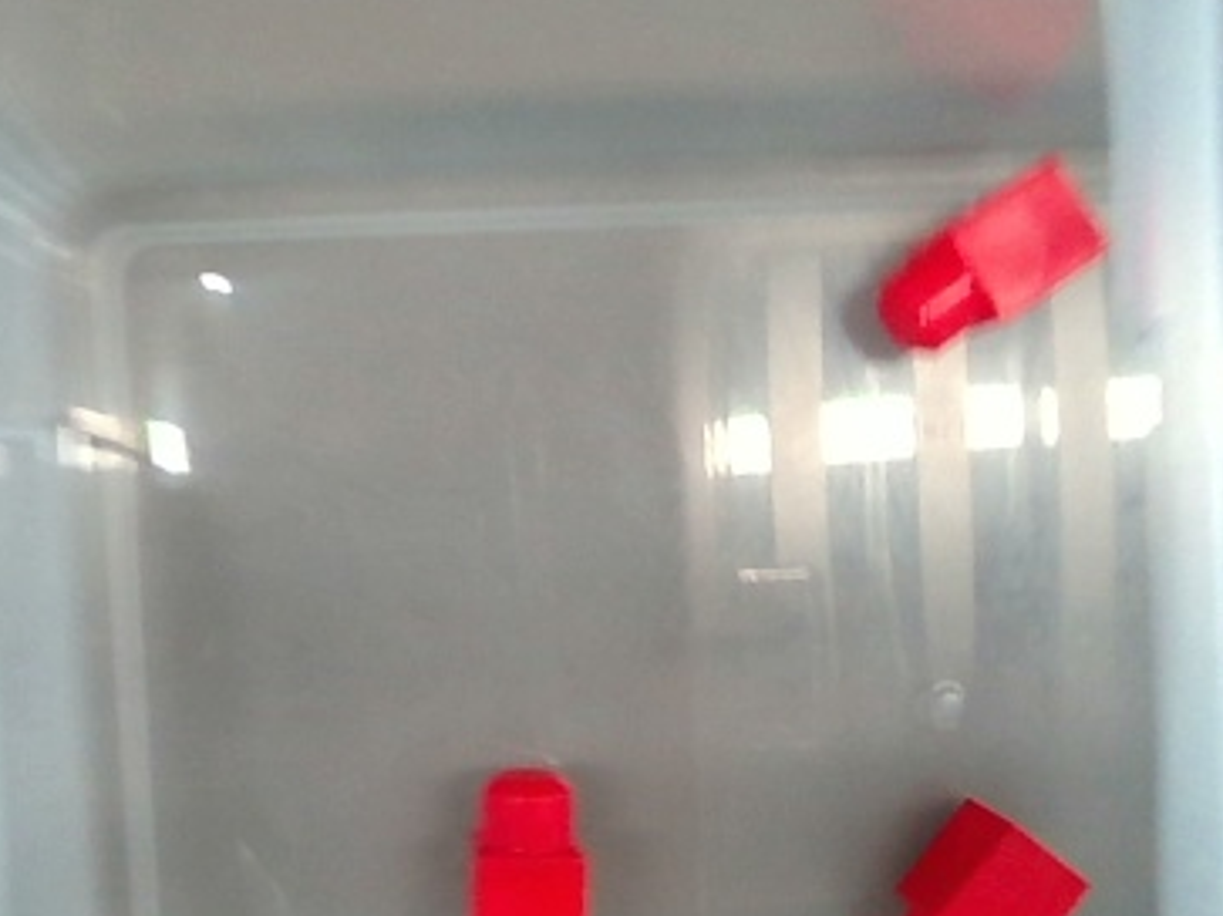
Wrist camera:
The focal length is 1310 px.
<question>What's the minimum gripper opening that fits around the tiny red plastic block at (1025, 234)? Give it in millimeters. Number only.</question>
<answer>31</answer>
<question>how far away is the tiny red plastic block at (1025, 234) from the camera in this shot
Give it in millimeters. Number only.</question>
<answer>352</answer>
